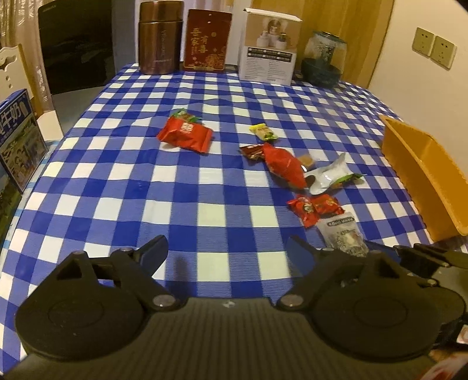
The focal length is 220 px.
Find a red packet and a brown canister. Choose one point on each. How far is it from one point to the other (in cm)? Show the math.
Red packet: at (186, 136), depth ≈ 27.2 cm
Brown canister: at (159, 38), depth ≈ 41.1 cm
Difference in the image plane ≈ 30.1 cm
Depth difference = 41.1 - 27.2 = 13.9 cm
Straight-line distance = √(difference in the image plane² + depth difference²) = √(30.1² + 13.9²) = 33.2 cm
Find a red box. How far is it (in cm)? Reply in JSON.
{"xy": [208, 41], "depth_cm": 44.6}
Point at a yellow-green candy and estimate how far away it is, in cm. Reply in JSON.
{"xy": [263, 131], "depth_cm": 32.3}
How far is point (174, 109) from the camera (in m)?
0.350
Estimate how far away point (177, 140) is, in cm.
27.8
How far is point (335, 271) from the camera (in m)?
0.072
